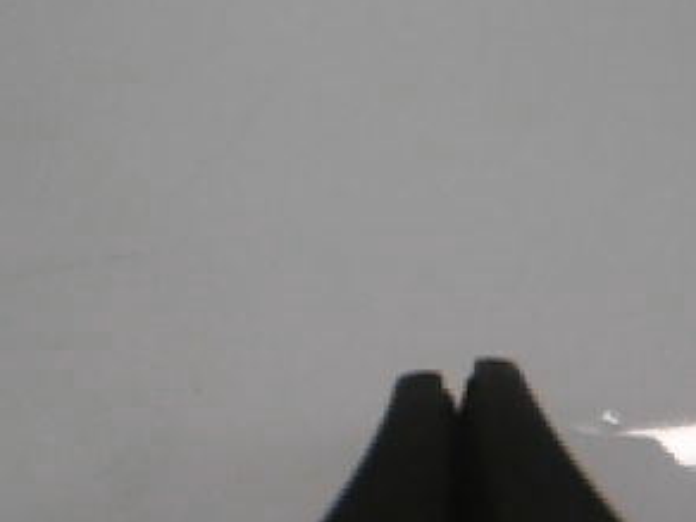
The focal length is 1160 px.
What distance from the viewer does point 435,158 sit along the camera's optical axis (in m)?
0.25

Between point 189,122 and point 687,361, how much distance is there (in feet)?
0.40

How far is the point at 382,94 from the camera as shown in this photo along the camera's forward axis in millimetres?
259

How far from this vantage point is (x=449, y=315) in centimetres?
24.9

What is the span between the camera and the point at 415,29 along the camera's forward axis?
258 mm

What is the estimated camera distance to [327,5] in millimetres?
264

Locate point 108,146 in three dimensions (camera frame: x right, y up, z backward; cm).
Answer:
(-5.4, 2.6, -27.2)

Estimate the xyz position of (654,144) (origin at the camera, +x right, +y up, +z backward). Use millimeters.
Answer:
(65, 25, -243)

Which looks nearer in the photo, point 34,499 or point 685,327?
point 685,327

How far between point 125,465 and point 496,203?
9.7cm

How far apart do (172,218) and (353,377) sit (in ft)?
0.18

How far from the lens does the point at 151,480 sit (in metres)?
0.26

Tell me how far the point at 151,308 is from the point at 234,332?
2.0 cm

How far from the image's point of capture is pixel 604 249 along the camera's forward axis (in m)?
0.24

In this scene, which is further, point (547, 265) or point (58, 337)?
point (58, 337)

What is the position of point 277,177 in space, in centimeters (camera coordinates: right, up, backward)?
(-1.6, 1.9, -26.2)

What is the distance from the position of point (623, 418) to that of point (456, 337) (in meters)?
0.04

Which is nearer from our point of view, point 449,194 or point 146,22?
point 449,194

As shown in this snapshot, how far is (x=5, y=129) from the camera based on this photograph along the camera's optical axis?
279mm

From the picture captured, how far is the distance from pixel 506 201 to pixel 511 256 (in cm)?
1.2

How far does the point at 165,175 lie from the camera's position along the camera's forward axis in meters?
0.27
